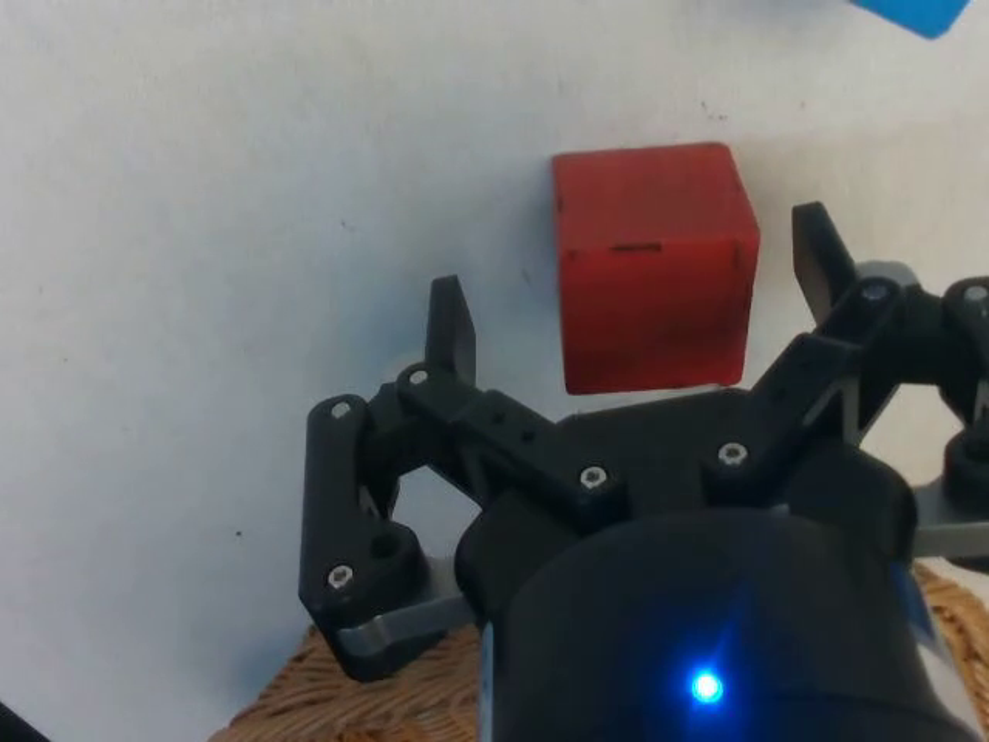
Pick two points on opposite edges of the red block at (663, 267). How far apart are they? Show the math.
True span ≈ 4.7 cm
Edges: (560, 275), (756, 261)
Span in pixels = sqrt((756 - 560)^2 + (275 - 261)^2) = 196 px
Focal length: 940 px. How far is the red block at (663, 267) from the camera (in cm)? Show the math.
Distance from the camera = focal length * true span / span in pixels = 940 * 4.7 / 196 = 22.5 cm
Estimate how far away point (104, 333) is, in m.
0.313
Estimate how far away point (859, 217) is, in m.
0.280
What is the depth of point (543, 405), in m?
0.332
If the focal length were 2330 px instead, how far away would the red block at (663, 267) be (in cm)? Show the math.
Distance from the camera = focal length * true span / span in pixels = 2330 * 4.7 / 196 = 55.9 cm
